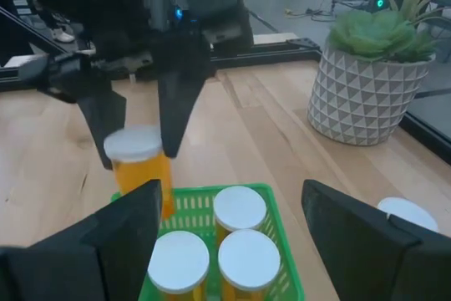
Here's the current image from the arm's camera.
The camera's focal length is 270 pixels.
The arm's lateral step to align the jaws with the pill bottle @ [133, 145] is 6 centimeters left.
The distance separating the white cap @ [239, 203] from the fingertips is 13 centimeters.
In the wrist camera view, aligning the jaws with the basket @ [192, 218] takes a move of 3 centimeters left and 11 centimeters down.
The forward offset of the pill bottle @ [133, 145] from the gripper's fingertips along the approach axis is 8 centimeters.
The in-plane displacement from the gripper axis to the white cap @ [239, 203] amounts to 2 centimeters right and 7 centimeters down.
